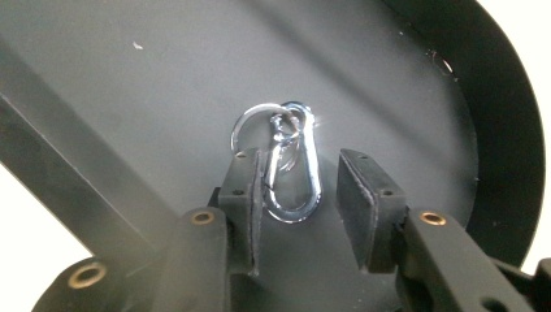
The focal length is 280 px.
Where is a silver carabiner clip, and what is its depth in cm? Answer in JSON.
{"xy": [296, 139], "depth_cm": 10.6}
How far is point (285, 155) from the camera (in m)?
0.105
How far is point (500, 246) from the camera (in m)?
0.104
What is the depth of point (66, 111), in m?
0.121
